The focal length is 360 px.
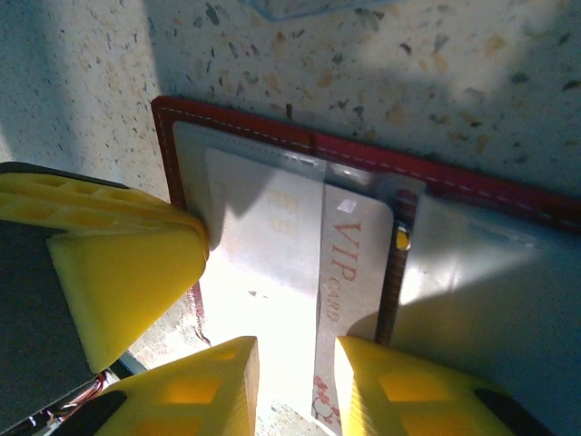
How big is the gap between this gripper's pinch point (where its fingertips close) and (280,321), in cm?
1.9

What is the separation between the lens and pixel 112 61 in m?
0.120

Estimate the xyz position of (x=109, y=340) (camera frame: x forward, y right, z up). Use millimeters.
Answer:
(84, -44, -28)

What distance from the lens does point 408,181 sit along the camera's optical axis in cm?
6.5

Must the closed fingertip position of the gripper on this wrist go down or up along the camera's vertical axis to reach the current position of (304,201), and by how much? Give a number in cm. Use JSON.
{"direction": "up", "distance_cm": 3.9}

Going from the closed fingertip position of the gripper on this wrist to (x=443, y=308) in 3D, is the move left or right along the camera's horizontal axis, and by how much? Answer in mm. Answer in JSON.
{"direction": "right", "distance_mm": 28}

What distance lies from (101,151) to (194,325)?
0.093m

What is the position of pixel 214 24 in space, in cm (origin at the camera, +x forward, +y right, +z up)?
(8.3, -1.8, 4.6)

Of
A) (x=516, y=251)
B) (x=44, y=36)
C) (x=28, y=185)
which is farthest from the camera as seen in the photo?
(x=44, y=36)

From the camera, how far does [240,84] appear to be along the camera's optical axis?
3.39 inches

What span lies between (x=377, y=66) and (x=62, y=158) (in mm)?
201

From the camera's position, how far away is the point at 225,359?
7.6 centimetres

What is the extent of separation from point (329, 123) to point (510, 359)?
2.22 inches

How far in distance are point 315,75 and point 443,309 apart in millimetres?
53

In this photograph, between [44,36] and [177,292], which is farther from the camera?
[44,36]

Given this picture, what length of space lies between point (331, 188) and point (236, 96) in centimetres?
3.6

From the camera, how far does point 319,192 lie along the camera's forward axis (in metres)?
0.077

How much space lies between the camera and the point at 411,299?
0.072 m

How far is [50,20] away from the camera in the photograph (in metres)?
0.136

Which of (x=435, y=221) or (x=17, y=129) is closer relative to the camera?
(x=435, y=221)

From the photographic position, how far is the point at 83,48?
5.08 inches

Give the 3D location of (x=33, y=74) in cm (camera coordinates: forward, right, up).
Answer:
(17.4, -12.8, 7.2)

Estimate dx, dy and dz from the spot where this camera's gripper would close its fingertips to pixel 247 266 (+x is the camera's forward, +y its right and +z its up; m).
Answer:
(0.015, -0.015, 0.021)

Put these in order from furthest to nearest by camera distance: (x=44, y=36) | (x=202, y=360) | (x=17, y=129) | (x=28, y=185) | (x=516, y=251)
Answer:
(x=17, y=129), (x=44, y=36), (x=28, y=185), (x=202, y=360), (x=516, y=251)

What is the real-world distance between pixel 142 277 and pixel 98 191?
0.129ft

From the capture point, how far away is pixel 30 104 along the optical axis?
0.195 m

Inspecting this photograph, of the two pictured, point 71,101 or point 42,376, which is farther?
point 71,101
